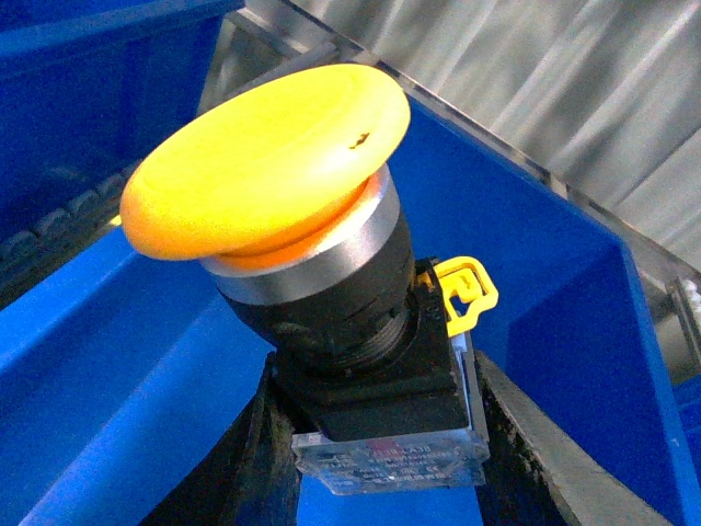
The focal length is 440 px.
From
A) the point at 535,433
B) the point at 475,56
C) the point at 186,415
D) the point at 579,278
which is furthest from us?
the point at 475,56

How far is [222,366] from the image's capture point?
0.358m

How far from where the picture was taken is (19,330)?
0.157 meters

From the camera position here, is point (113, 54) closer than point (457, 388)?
No

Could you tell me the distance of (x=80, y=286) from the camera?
0.583ft

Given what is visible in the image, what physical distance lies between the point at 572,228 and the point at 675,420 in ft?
0.734

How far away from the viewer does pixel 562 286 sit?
0.511 metres

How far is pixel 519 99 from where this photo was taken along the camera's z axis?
3.082ft

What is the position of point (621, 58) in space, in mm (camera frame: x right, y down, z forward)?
(529, -410, 844)

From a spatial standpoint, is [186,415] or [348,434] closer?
[348,434]

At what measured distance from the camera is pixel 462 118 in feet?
3.240

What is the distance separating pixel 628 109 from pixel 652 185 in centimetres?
17.9

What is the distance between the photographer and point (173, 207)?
5.9cm

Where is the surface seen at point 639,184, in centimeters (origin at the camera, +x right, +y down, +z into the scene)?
(62.9, -18.3, 94.4)

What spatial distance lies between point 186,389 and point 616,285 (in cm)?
41.3

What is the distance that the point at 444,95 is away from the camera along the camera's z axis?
3.218 feet

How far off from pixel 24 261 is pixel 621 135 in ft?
3.414
